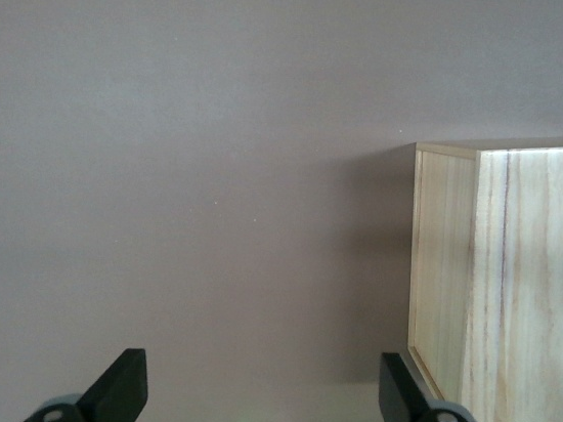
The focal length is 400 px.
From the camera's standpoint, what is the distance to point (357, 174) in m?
0.607

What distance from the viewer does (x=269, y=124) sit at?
597 millimetres

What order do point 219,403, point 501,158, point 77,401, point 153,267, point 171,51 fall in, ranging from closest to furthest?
1. point 77,401
2. point 501,158
3. point 171,51
4. point 153,267
5. point 219,403

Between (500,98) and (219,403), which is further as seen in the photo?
(219,403)

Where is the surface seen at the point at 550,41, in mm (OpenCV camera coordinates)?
(384, -242, 564)

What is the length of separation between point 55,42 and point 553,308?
2.396 ft

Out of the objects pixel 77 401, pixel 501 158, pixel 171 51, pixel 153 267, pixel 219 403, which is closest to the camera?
pixel 77 401

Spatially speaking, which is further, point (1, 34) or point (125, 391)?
point (1, 34)

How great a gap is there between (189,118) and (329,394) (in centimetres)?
51.7

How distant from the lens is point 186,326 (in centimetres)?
66.3

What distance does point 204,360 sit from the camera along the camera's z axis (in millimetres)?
674

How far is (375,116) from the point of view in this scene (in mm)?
590

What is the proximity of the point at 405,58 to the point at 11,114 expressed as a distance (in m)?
0.589

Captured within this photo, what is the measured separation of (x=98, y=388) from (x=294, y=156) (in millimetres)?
508

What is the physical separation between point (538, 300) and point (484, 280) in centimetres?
6.6

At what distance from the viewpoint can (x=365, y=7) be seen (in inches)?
22.11

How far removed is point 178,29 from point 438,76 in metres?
0.380

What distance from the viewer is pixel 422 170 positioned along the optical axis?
58.0 cm

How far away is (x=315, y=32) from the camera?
0.570 meters

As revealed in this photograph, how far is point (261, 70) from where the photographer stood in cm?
58.2

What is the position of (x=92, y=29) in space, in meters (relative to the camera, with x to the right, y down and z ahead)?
(-0.269, -0.259, 0.577)

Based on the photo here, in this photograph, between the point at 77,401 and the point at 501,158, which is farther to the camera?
the point at 501,158

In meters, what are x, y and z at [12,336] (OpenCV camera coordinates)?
(-0.460, 0.215, 0.674)
